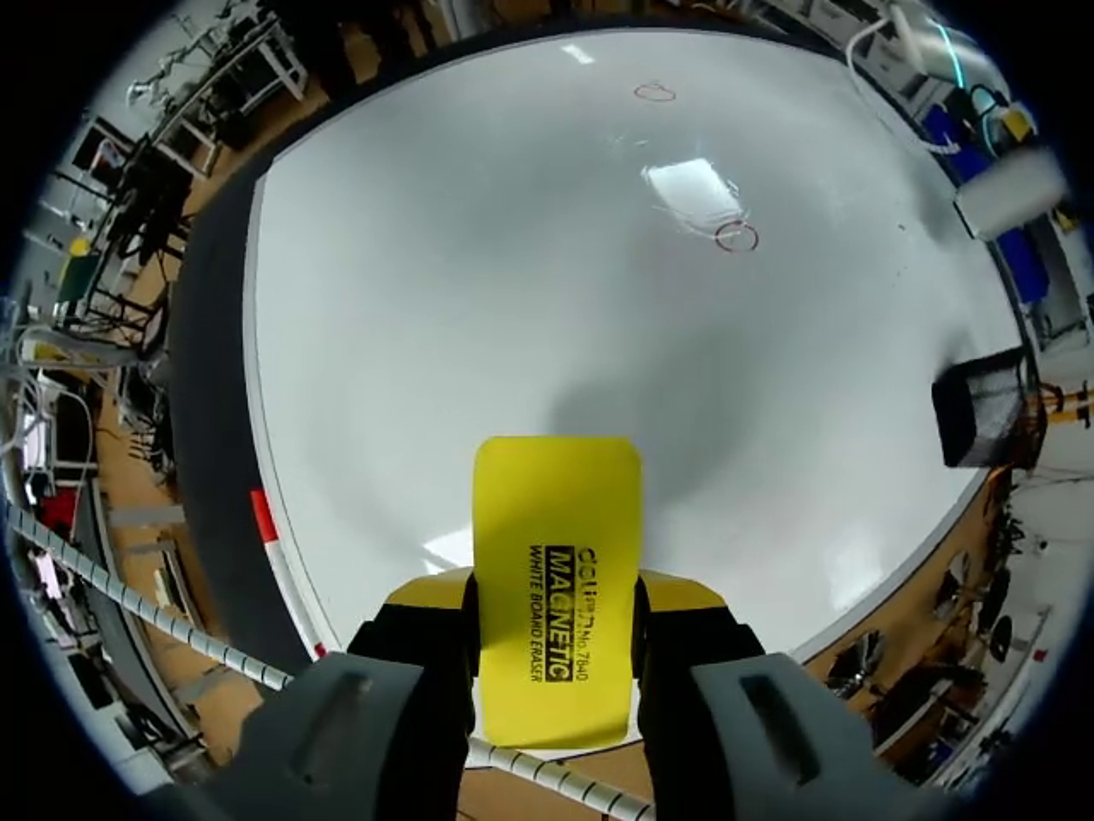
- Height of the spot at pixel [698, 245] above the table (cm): 0.0
